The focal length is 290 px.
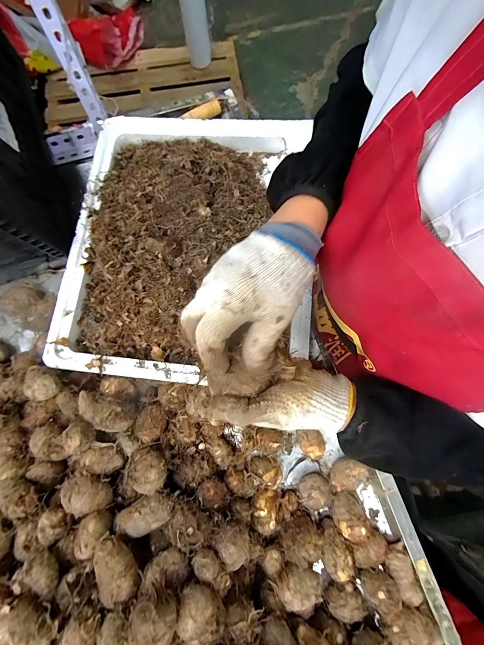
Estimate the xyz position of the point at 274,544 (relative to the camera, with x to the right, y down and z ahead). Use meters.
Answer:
(0.043, 0.295, 0.384)

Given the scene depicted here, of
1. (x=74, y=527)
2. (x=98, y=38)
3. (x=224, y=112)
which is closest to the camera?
(x=74, y=527)

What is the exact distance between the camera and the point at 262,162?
511 mm

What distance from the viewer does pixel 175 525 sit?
1.127 ft

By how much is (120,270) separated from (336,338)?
13.00 inches

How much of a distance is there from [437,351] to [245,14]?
1978 mm

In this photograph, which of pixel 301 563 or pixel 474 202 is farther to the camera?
pixel 301 563

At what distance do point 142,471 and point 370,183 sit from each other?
0.38 m

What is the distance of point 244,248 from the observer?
0.26 m

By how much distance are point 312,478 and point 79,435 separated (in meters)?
0.32

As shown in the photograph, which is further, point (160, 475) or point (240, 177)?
point (240, 177)

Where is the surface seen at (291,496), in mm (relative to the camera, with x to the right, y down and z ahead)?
(71, 252, 417)

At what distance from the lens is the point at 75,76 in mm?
456

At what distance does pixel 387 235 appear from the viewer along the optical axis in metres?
0.20

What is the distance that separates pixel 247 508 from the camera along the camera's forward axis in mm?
391

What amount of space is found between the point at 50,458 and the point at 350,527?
1.337 feet

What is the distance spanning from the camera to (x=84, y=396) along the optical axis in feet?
1.28

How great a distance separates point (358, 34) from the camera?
146.6 centimetres

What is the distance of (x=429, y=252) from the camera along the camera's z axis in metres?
0.19

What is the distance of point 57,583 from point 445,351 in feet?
1.42

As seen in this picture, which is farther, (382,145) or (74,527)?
(74,527)

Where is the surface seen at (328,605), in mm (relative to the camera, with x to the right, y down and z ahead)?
(112, 367, 375)

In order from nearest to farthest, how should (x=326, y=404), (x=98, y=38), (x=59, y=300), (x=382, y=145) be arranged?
(x=382, y=145), (x=326, y=404), (x=59, y=300), (x=98, y=38)
